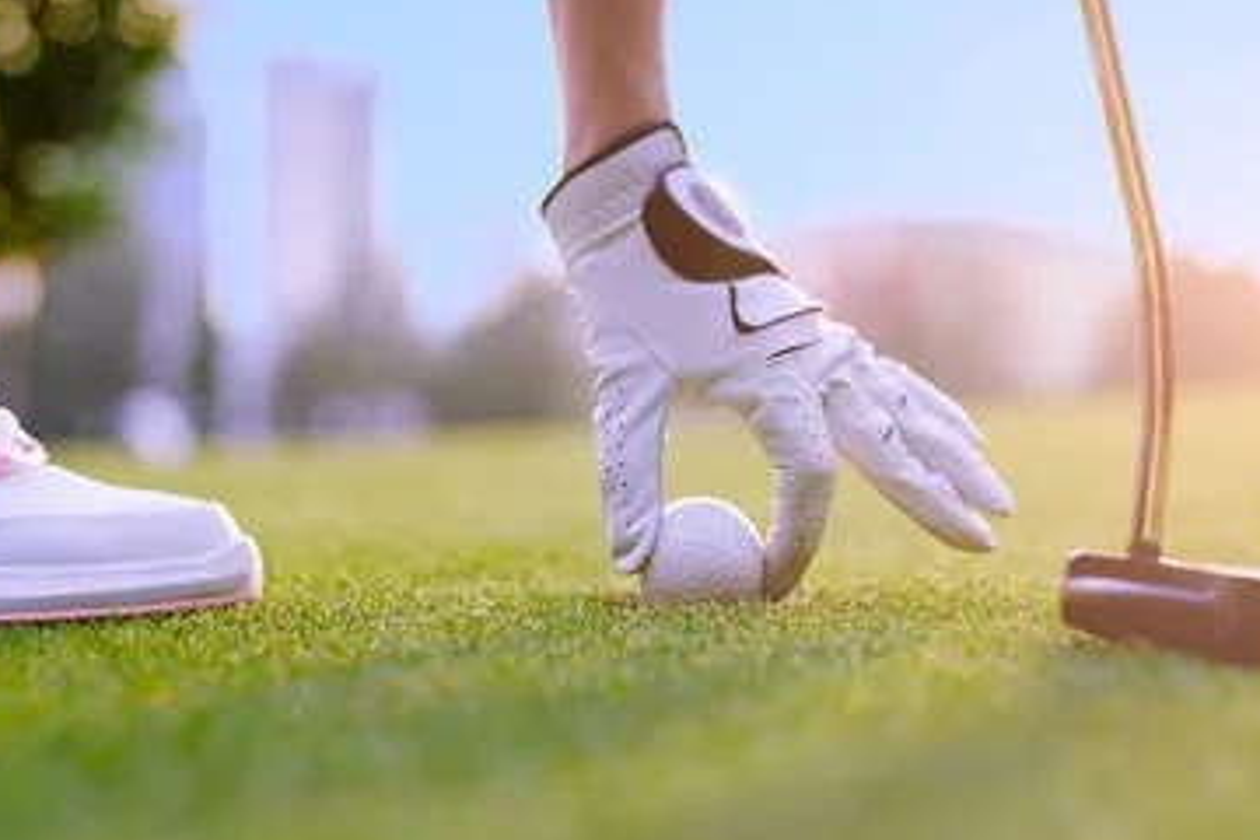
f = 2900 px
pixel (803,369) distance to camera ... 102.9 cm.
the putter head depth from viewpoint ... 84.1 cm.
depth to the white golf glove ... 103.1 cm.
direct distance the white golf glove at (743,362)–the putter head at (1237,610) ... 24.0 cm.
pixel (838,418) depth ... 102.5 cm.
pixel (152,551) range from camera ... 100.4 cm.
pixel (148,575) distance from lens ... 99.8 cm.
